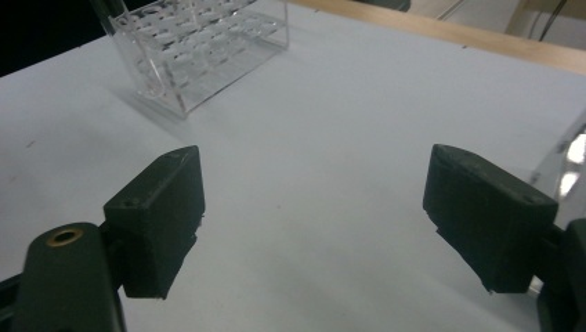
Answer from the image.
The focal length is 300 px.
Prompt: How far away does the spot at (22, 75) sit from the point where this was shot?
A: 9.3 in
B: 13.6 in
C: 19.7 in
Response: B

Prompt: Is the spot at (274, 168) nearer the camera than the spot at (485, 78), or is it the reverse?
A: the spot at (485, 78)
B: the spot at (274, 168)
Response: B

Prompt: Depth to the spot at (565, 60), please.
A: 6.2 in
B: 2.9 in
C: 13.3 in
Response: C

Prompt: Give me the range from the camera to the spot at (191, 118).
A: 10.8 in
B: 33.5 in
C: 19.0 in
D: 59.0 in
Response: A

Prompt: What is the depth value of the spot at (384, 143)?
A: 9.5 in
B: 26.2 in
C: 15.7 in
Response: A

